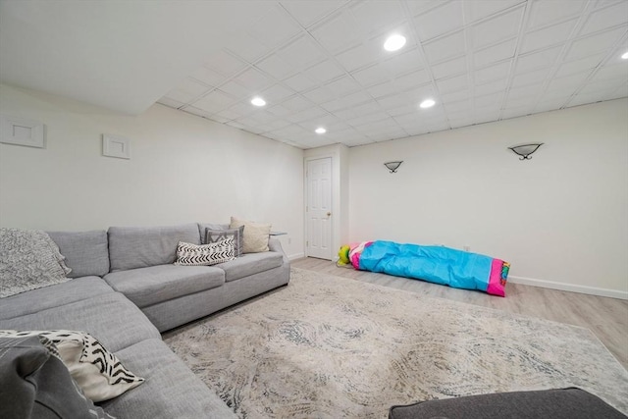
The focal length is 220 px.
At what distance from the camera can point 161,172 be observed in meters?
2.87

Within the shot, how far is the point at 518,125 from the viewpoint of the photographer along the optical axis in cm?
331

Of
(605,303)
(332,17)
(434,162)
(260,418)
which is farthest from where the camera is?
(434,162)

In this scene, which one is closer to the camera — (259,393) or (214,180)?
(259,393)

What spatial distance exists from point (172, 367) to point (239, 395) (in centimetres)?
64

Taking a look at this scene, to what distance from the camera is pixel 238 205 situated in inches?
149

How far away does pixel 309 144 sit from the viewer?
4.70 metres

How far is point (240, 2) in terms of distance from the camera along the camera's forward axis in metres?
1.27

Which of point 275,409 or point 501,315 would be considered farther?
point 501,315

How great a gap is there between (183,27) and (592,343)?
13.0ft

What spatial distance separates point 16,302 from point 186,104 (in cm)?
247

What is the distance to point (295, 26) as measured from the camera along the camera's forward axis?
166 cm

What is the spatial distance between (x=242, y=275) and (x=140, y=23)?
7.39 feet

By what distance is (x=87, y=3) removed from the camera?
1208 millimetres

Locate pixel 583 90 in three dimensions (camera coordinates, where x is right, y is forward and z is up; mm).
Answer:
(3149, 2545, 1388)

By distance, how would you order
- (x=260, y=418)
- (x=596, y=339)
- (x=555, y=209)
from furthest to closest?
1. (x=555, y=209)
2. (x=596, y=339)
3. (x=260, y=418)

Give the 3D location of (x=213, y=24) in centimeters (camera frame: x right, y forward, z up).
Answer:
(-65, 140, 119)

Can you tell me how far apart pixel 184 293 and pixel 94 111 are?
7.32ft

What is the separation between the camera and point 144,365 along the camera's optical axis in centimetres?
92

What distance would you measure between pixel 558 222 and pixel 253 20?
4453 mm

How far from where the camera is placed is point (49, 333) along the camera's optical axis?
2.19 feet

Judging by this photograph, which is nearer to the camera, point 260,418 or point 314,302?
point 260,418

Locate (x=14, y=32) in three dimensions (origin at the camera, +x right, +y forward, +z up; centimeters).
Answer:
(-191, 139, 112)
